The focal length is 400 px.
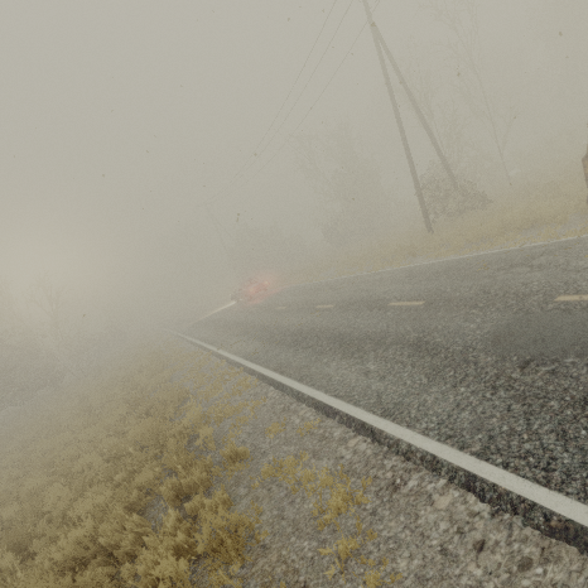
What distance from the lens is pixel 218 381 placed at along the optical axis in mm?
12740

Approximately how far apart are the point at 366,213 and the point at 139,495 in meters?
30.1

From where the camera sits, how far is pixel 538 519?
10.4 ft

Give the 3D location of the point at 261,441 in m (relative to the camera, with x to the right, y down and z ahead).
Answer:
(-0.56, 2.71, 7.47)

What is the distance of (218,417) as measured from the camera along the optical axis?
379 inches

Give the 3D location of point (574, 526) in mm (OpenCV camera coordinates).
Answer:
(2203, 1828, 2908)

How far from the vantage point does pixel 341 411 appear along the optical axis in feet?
21.9

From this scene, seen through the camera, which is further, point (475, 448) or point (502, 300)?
point (502, 300)

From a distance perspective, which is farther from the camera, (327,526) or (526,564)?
(327,526)

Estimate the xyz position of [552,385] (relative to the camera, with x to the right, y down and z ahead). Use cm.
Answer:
(304, 108, 443)

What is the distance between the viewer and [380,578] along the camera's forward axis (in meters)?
3.54

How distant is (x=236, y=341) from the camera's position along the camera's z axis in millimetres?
17206

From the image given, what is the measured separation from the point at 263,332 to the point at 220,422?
270 inches

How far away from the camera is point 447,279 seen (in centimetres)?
1064

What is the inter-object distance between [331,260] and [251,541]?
2605cm

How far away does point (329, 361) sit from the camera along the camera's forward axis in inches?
358

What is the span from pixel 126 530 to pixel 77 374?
30.0m

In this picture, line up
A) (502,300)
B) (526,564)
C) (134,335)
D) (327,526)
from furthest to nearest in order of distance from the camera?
1. (134,335)
2. (502,300)
3. (327,526)
4. (526,564)

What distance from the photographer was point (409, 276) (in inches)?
520

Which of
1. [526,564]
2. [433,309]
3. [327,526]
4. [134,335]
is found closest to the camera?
[526,564]
